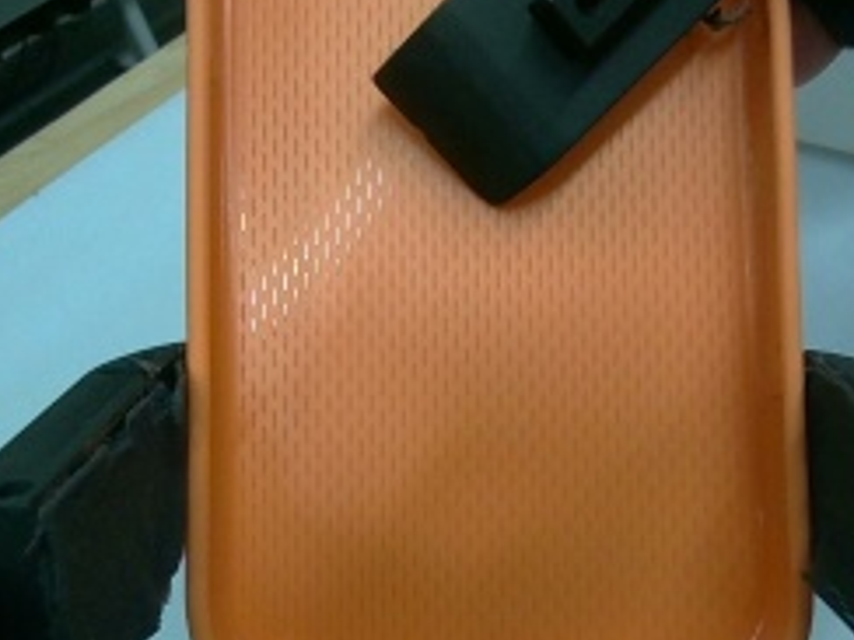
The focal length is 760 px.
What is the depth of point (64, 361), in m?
0.30
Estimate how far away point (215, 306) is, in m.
0.09
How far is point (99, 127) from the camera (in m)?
0.45
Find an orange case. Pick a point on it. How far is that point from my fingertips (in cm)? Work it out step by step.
Where the fingertips would meet: pixel (484, 418), depth: about 11.4 cm
Orange case: pixel (498, 484), depth: about 9.2 cm
Ahead = object depth - fingertip depth = 9.2 - 11.4 = -2.2 cm
Right of the fingertips: about 0.0 cm
Down from the fingertips: about 0.7 cm
Distance = sqrt(ahead^2 + right^2 + down^2) = sqrt((-2.2)^2 + 0.0^2 + 0.7^2) = 2.3 cm
